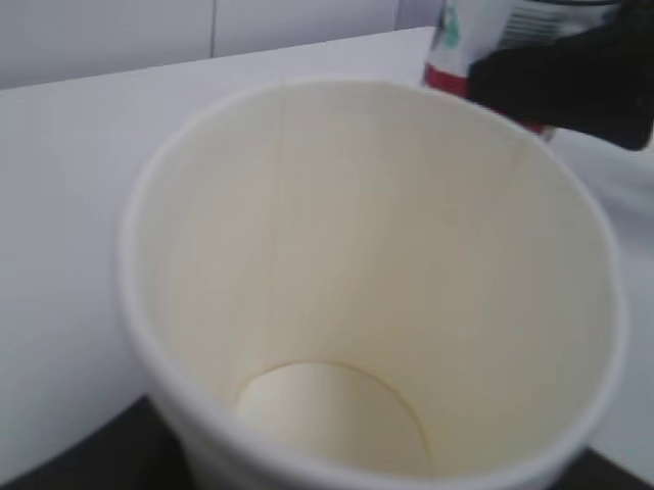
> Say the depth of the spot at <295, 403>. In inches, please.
6in
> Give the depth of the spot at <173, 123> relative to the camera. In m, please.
0.32m
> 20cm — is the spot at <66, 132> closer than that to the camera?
no
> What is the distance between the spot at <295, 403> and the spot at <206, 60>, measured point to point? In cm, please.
35cm
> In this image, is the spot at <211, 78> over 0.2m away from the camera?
yes
